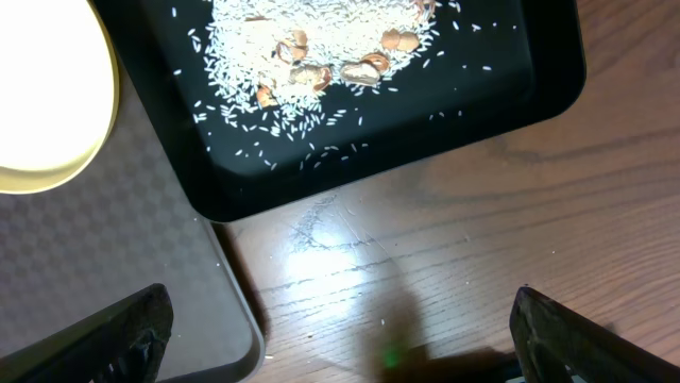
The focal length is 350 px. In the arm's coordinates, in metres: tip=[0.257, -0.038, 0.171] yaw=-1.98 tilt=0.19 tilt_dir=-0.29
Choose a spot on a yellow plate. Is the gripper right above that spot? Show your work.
Yellow plate: pixel (60, 67)
Spot straight below the gripper: (343, 188)
Offset right in the image: about -0.213 m
Offset up in the image: about 0.084 m
Image right, in the arm's axes = (cos(yaw), sin(yaw)) = (cos(-1.98), sin(-1.98)) = (-0.398, -0.917)
Image up, in the arm's axes = (-sin(yaw), cos(yaw)) = (0.917, -0.398)
Move = offset right * image right + offset up * image up = -0.213 * (-0.398, -0.917) + 0.084 * (0.917, -0.398) = (0.162, 0.162) m
Target = tip + move = (0.257, -0.038) + (0.162, 0.162) = (0.419, 0.124) m
Length of the move = sqrt(0.162^2 + 0.162^2) = 0.229 m
Lined up (within 0.02 m)? 0.229 >= 0.02, so no
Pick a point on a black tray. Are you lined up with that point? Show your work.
Black tray: pixel (492, 101)
Spot straight below the gripper: (343, 188)
Offset right in the image: about 0.108 m
Offset up in the image: about 0.059 m
Image right, in the arm's axes = (cos(yaw), sin(yaw)) = (cos(-1.98), sin(-1.98)) = (-0.398, -0.917)
Image up, in the arm's axes = (-sin(yaw), cos(yaw)) = (0.917, -0.398)
Move = offset right * image right + offset up * image up = 0.108 * (-0.398, -0.917) + 0.059 * (0.917, -0.398) = (0.011, -0.123) m
Target = tip + move = (0.257, -0.038) + (0.011, -0.123) = (0.268, -0.161) m
Length of the move = sqrt(0.011^2 + (-0.123)^2) = 0.123 m
Lined up (within 0.02 m)? 0.123 >= 0.02, so no
